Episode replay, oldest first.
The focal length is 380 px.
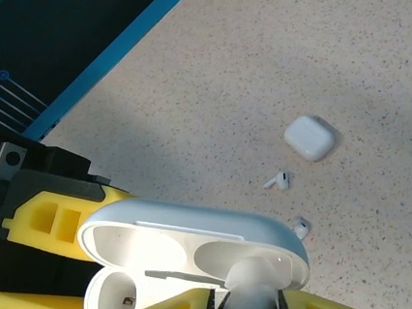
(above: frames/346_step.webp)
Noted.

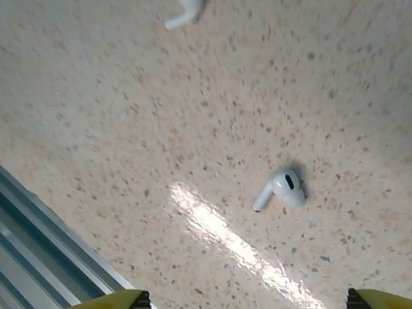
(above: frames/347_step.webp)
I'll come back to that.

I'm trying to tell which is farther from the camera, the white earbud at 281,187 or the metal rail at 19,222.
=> the metal rail
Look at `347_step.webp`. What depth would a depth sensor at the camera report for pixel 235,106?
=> 9 inches
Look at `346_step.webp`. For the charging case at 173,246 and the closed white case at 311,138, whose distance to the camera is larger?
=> the closed white case
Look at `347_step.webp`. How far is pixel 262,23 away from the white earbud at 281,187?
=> 4 inches
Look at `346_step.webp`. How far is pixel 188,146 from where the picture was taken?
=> 21 inches
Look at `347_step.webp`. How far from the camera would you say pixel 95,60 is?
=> 11 inches
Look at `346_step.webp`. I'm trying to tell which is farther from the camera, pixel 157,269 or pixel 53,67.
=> pixel 53,67
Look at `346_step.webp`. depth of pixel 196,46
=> 25 inches
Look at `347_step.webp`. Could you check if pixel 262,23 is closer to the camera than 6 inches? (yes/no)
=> no
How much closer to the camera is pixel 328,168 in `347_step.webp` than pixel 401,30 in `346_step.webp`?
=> 11 inches
